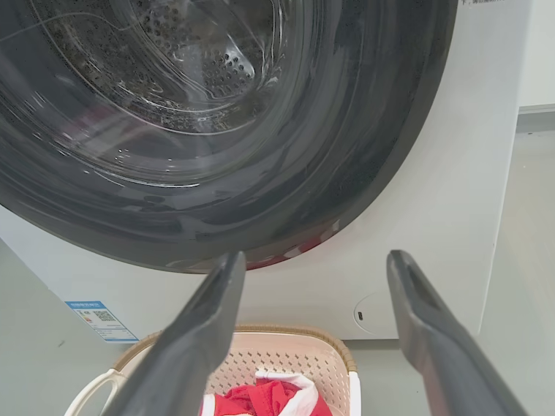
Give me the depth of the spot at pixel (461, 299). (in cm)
Around 41.2cm
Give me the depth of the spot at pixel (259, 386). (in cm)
Around 44.2cm
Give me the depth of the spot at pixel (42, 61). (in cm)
Around 39.7cm
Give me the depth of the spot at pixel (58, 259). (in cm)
Around 50.8cm
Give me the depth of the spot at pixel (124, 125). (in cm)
Around 41.4cm
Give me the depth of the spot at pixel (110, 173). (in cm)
Around 40.9cm
